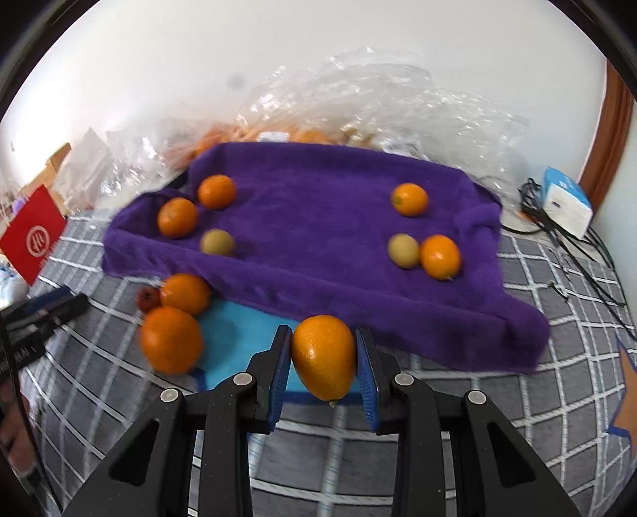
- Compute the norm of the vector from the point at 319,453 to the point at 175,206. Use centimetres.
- Straight line: 22.5 cm.
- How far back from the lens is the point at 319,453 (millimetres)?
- 103 mm, roughly.
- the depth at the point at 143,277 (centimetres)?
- It's roughly 18.1 cm from the lens.
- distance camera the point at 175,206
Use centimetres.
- Close to 19.3 cm.
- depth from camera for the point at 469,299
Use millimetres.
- Depth: 153 mm.
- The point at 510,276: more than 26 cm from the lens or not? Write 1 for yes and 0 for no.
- 0
